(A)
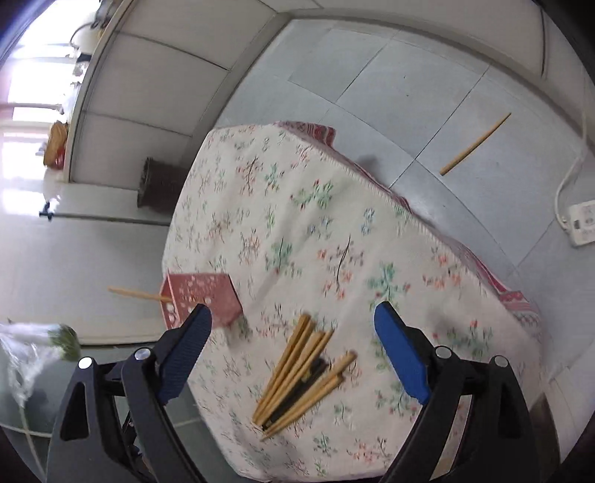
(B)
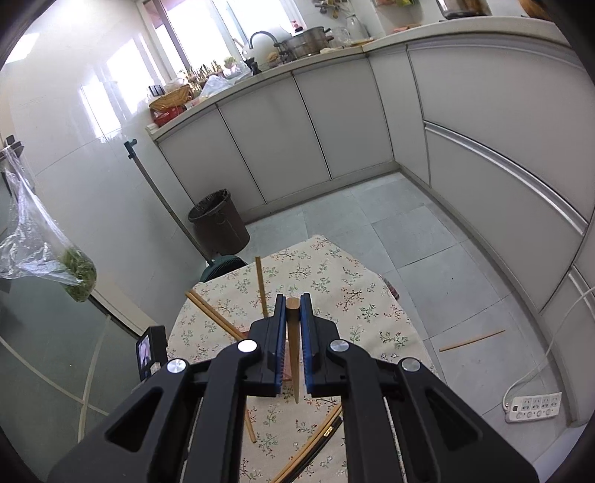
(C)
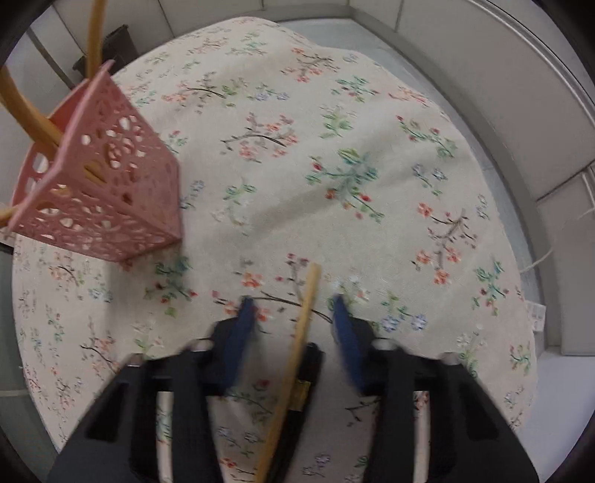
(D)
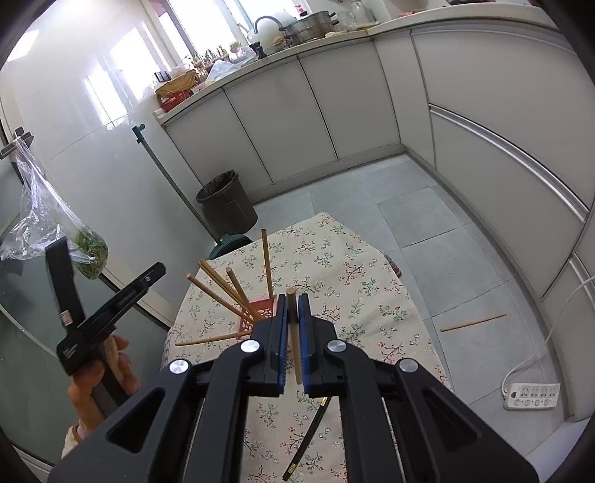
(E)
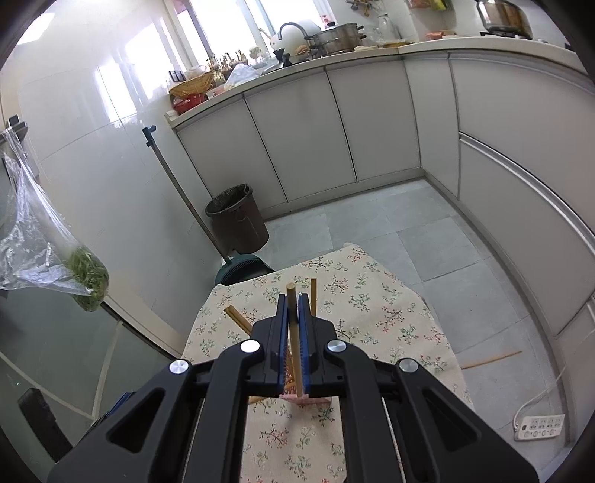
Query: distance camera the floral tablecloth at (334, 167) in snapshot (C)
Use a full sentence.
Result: The floral tablecloth at (334, 167) in snapshot (C) appears at a camera distance of 135 millimetres.
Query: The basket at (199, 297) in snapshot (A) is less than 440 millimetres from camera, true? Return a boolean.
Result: true
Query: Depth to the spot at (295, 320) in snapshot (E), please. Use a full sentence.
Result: The camera sees the spot at (295, 320) in snapshot (E) at a depth of 116 millimetres.
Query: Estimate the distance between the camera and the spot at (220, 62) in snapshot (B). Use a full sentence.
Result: Measured from the camera, the spot at (220, 62) in snapshot (B) is 1224 millimetres away.
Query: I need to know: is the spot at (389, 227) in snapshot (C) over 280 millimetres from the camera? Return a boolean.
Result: false
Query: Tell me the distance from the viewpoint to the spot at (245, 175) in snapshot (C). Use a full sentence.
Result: The camera is separated from the spot at (245, 175) in snapshot (C) by 144 millimetres.
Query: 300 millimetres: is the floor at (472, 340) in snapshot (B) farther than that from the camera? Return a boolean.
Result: true
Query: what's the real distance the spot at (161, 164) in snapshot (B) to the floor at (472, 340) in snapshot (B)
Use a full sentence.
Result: Taking depth into account, the spot at (161, 164) in snapshot (B) and the floor at (472, 340) in snapshot (B) are 1535 millimetres apart.
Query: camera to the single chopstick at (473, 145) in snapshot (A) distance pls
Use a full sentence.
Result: The depth of the single chopstick at (473, 145) in snapshot (A) is 310 millimetres.
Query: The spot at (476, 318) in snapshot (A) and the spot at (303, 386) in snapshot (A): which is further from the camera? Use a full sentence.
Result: Comparing the spot at (303, 386) in snapshot (A) and the spot at (476, 318) in snapshot (A), the more distant object is the spot at (303, 386) in snapshot (A).
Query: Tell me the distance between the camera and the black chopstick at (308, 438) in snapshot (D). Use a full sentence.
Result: Along the camera's viewing axis, the black chopstick at (308, 438) in snapshot (D) is 275 millimetres out.
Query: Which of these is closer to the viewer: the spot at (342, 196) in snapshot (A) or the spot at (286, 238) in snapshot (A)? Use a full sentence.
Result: Looking at the spot at (342, 196) in snapshot (A) and the spot at (286, 238) in snapshot (A), the camera sits closer to the spot at (342, 196) in snapshot (A).
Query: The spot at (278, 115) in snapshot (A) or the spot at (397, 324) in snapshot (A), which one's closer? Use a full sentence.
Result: Out of the spot at (397, 324) in snapshot (A) and the spot at (278, 115) in snapshot (A), closest to the camera is the spot at (397, 324) in snapshot (A).
